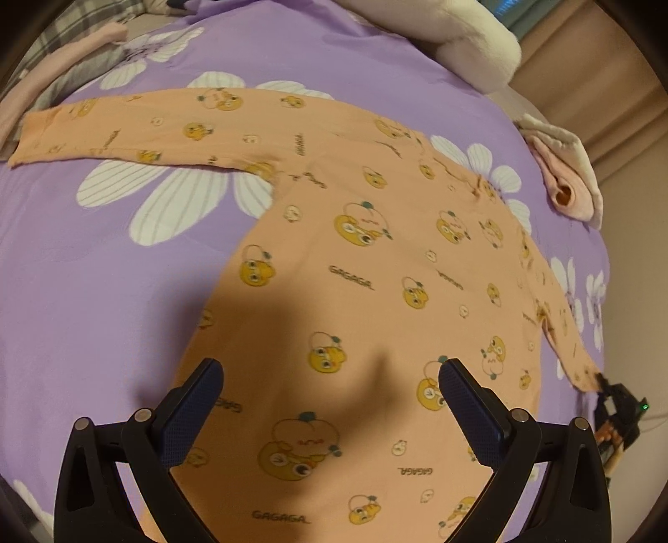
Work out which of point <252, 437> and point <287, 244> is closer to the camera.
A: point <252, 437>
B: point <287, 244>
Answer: A
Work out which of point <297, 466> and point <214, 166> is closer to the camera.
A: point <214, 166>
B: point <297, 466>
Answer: B
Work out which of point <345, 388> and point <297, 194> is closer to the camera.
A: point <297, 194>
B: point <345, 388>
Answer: B
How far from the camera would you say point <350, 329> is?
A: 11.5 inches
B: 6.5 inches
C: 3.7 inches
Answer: B
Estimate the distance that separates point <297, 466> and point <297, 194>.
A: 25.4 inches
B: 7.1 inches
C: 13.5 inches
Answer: B
